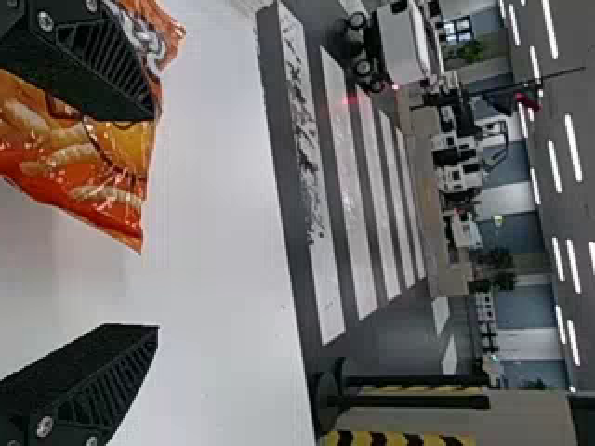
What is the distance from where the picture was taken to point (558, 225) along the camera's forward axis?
32.507 ft

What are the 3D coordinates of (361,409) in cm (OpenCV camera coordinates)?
(38.8, 112.9, 242.6)

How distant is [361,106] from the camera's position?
4.20 meters

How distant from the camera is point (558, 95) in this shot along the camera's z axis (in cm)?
775.8

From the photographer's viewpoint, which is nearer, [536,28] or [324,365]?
[324,365]

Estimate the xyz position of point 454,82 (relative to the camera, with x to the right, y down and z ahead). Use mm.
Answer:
(3403, -3043, 8641)

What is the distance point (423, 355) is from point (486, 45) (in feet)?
39.34

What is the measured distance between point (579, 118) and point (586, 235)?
2239 millimetres

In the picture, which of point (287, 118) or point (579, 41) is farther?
point (579, 41)

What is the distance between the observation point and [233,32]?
0.56 meters

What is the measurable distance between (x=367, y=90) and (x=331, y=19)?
3.328 ft

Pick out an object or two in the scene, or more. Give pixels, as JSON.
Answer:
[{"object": "bag", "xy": [62, 140]}]

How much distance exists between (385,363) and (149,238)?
3.55 m

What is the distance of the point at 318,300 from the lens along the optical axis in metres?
2.50

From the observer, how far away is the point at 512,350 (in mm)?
12190

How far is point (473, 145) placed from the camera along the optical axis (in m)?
9.10

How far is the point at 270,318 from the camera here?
53.0cm

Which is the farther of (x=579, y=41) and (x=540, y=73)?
(x=540, y=73)
